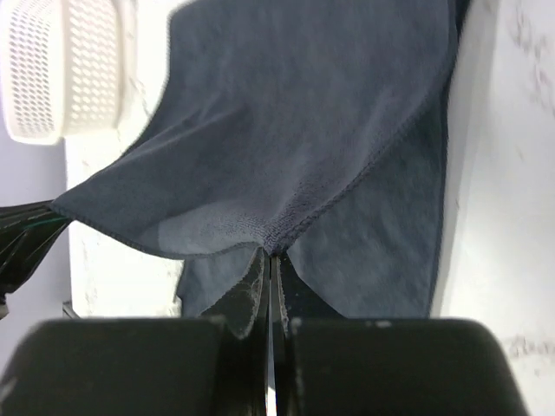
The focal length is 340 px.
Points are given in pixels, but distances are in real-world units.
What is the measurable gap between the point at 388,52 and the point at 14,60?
73.2 centimetres

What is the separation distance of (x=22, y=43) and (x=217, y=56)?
552mm

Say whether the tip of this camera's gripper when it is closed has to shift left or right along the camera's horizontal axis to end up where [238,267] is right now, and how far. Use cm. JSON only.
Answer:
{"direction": "left", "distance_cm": 3.6}

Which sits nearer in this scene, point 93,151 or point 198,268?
point 198,268

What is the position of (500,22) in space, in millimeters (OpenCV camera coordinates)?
(124, -103, 186)

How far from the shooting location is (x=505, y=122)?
18.8 centimetres

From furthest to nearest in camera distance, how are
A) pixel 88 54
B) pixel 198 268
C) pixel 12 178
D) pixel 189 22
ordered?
pixel 12 178, pixel 88 54, pixel 198 268, pixel 189 22

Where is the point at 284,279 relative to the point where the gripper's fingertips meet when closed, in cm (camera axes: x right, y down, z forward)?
(0.5, 0.1, -4.4)

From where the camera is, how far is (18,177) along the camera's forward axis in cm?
68.9

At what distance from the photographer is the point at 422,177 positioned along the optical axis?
0.718ft

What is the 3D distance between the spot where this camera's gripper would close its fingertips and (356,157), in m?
0.109

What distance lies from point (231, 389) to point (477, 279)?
205 millimetres

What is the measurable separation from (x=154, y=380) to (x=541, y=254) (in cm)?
21.7

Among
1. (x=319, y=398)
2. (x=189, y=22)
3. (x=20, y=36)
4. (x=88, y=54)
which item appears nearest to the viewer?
(x=319, y=398)

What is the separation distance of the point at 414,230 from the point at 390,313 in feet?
0.205

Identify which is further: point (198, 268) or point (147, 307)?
point (147, 307)

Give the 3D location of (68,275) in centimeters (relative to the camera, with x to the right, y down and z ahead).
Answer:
(-49.0, 15.6, 79.1)

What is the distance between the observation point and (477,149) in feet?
0.652

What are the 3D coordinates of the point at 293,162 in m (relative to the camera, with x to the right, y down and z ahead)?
(0.013, -0.035, 0.257)

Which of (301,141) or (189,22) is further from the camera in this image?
(189,22)

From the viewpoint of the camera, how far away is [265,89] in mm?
292

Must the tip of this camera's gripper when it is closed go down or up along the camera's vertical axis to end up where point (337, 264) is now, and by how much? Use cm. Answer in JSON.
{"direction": "down", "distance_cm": 2.3}

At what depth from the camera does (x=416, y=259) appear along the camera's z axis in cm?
22.5

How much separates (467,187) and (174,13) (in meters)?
0.331

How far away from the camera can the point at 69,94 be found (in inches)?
16.80

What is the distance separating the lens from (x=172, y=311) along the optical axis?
45.5 cm

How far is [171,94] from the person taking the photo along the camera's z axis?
1.159ft
